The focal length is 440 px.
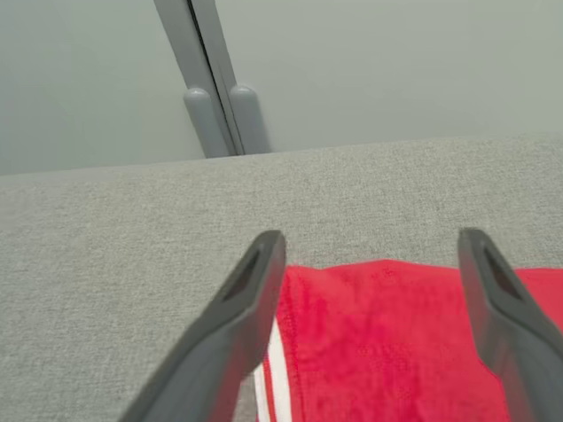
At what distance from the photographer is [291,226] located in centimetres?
29.6

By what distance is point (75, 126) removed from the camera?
72.8cm

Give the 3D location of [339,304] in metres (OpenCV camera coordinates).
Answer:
(0.028, 0.045, 0.211)

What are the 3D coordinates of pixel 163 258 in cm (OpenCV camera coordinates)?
(-7.2, 3.0, 29.0)

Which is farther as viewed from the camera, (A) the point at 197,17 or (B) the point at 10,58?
(B) the point at 10,58

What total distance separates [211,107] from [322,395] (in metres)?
0.559

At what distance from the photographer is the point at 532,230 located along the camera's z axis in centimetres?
26.7

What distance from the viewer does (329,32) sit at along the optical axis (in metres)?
0.593

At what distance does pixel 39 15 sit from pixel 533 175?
621 mm

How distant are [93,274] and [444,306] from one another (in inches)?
8.29

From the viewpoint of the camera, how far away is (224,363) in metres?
0.078

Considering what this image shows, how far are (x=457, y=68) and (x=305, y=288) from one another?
0.532 m

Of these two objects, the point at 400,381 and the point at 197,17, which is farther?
the point at 197,17

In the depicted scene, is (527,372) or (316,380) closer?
(527,372)

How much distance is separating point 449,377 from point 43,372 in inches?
7.98

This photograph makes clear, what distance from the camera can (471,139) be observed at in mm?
353

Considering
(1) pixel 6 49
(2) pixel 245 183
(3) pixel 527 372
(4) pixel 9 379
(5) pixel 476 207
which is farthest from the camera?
(1) pixel 6 49

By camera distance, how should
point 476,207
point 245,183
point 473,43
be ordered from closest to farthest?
point 476,207
point 245,183
point 473,43

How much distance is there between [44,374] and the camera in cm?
24.4

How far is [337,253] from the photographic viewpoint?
0.896 feet

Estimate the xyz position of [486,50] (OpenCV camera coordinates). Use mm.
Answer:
(295, -233, 593)

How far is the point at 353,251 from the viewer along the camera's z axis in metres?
0.272

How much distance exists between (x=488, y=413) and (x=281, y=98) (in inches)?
22.52
